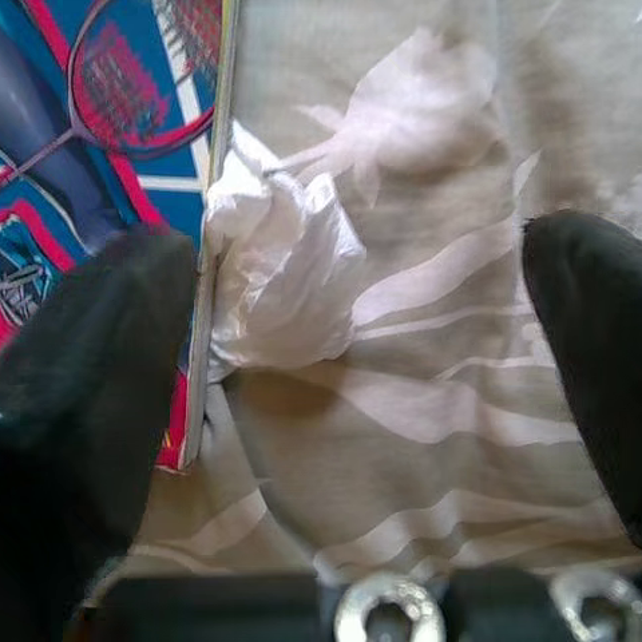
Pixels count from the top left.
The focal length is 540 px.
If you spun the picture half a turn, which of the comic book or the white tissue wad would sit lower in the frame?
the comic book
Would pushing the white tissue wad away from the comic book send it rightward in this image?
yes
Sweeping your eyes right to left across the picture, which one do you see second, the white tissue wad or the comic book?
the comic book
